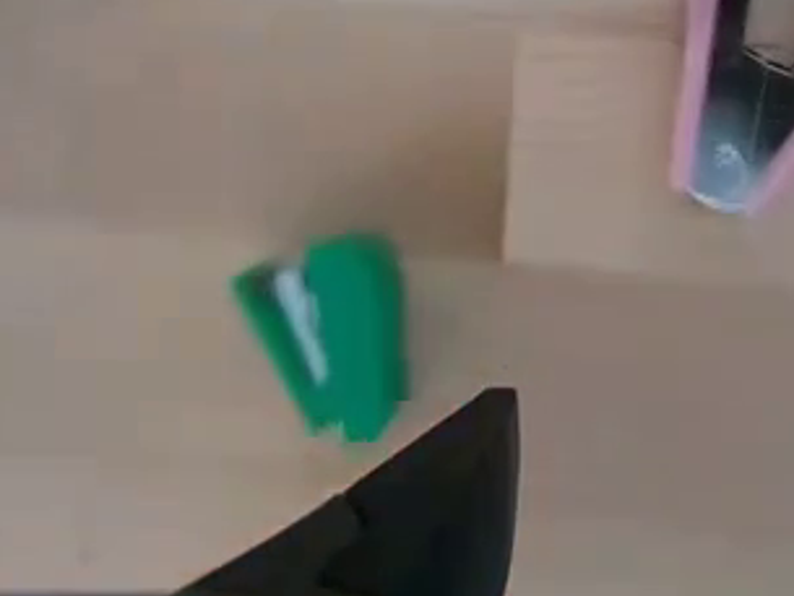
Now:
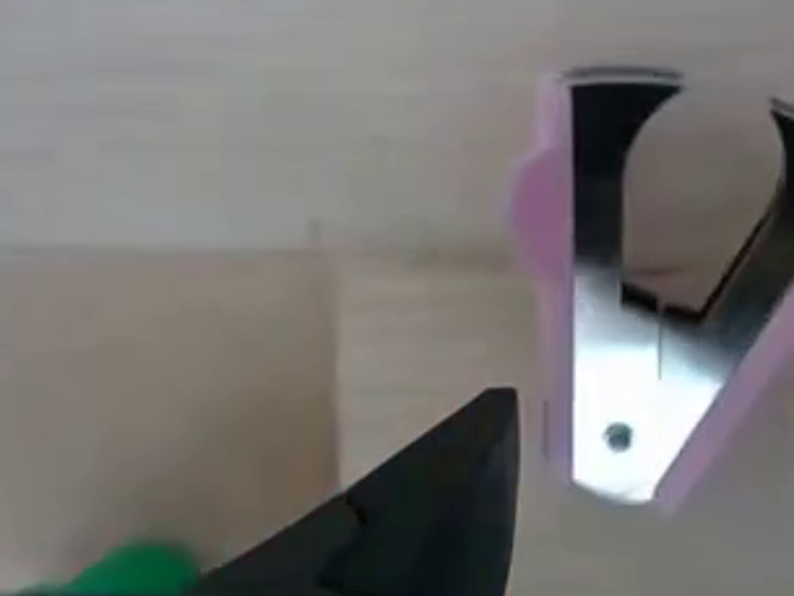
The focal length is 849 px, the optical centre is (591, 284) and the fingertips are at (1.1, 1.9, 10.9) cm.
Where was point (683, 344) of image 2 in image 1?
[776, 92]
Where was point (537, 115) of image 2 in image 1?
out of view
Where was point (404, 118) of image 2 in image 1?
out of view
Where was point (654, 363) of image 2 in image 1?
[754, 106]
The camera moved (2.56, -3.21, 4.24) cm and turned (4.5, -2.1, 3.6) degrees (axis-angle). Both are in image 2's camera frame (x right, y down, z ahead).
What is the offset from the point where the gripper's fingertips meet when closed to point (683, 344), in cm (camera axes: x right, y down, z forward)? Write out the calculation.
Match in image 1: (776, 92)
Lens distortion: small
Without the rotation = (776, 92) rotated by (-4.5, 2.1, -3.6) degrees = (796, 148)
Disparity in y = 148 - 344 = -196 px
Pixels from centre = 148 - 284 = -136 px
Depth = (focal length * move down - pixels from centre * move ahead) / disparity = (849 * (-3.21) - (-136) * 4.24) / (-196) = (-2725.29 - (-576.64)) / (-196) = -2148.65 / (-196) = 11.0 cm
Right of the camera = (x - centre x) * depth / focal length = (683 - 591) * 11.0 / 849 = 1.2 cm
Down from the camera = (y - centre y) * depth / focal length = (344 - 284) * 11.0 / 849 = 0.8 cm
Offset = (right, down, depth) - fingertips = (1.2, 0.8, 11.0) - (1.1, 1.9, 10.9) = (0.1, -1.1, 0.1) cm
Between the fingers? yes
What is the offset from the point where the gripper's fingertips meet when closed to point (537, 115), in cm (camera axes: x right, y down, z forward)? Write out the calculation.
Match in image 1: out of view, so can't triangulate
Estimated depth ~ 11.4 cm
Right of the camera = (x - centre x) * depth / focal length = (537 - 591) * 11.4 / 849 = -0.7 cm
Down from the camera = (y - centre y) * depth / focal length = (115 - 284) * 11.4 / 849 = -2.3 cm
Offset = (right, down, depth) - fingertips = (-0.7, -2.3, 11.4) - (1.1, 1.9, 10.9) = (-1.8, -4.2, 0.5) cm
Between the fingers? no
